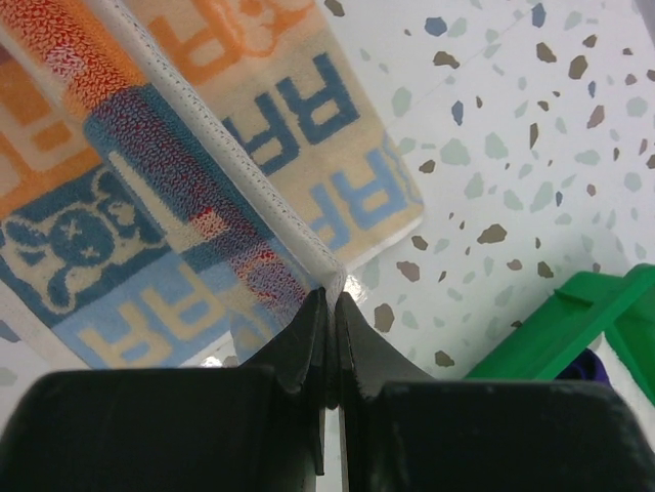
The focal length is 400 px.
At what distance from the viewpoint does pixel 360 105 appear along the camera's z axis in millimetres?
253

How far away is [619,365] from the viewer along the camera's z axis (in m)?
0.328

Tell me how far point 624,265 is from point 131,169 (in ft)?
1.238

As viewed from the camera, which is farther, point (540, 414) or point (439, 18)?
point (439, 18)

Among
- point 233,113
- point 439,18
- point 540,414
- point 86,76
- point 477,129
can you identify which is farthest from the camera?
point 477,129

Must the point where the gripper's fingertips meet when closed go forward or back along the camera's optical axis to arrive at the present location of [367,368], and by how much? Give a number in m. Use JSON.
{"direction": "back", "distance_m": 0.071}

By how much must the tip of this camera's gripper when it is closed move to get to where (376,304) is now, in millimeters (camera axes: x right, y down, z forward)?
(30, 19, 132)

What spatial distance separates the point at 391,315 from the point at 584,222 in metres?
0.177

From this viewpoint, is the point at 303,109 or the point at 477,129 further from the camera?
the point at 477,129

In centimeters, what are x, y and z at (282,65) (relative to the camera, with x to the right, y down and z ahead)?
(-3.1, -11.0, 23.6)

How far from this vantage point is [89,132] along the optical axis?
0.428 feet

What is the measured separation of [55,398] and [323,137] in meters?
0.231

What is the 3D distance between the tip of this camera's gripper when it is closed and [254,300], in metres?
0.029

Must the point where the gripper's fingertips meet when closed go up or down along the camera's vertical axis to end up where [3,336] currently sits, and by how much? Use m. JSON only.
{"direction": "down", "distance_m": 0.029}

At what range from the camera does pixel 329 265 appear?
0.139 m

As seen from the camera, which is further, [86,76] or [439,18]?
[439,18]

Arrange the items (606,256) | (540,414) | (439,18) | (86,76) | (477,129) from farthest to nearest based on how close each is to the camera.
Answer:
(606,256)
(477,129)
(439,18)
(86,76)
(540,414)

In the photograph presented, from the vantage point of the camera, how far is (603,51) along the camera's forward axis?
29.9 centimetres

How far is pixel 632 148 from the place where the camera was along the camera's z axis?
321 mm

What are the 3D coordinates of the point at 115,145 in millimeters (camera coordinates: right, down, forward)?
(-72, -35, 131)

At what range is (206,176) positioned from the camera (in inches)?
5.29

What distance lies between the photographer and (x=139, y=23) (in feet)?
0.694

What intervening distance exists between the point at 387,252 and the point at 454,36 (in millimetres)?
151

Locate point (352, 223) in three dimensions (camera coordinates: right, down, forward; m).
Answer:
(0.011, -0.018, 0.263)

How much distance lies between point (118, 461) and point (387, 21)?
27.9cm

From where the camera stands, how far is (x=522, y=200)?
0.300 m

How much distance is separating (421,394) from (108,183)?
0.237m
